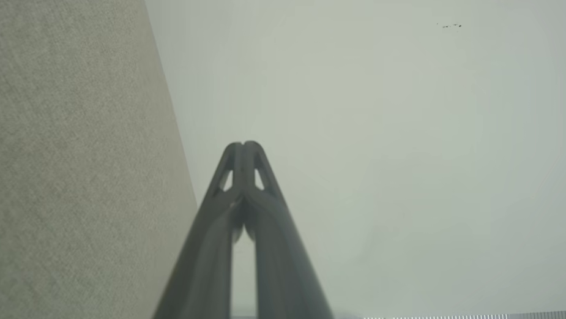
Question: Is the gap between the camera and the surface at (536, 267) smaller than 200 centimetres? Reply YES or NO.
Answer: YES.

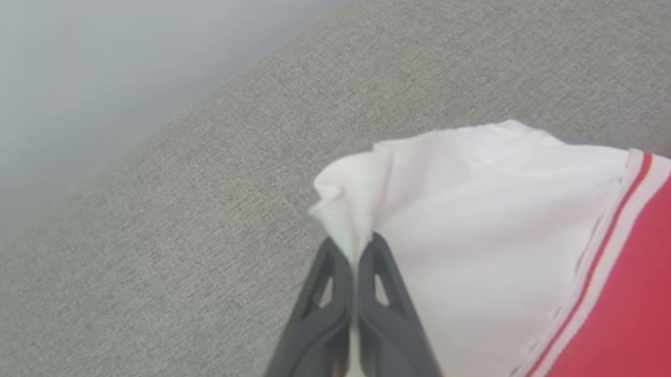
Question: Is the gap between the camera and the surface at (4, 168) smaller than 81 centimetres? Reply YES or NO.
Answer: YES.

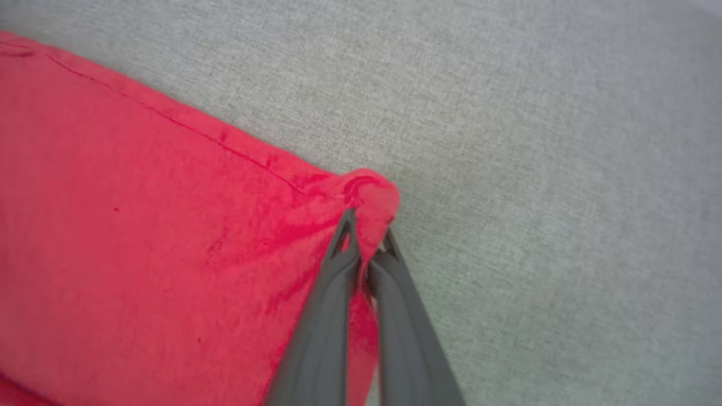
Question: Is the gap between the camera and the surface at (513, 18) smaller than 20 centimetres? Reply YES or NO.
Answer: YES.

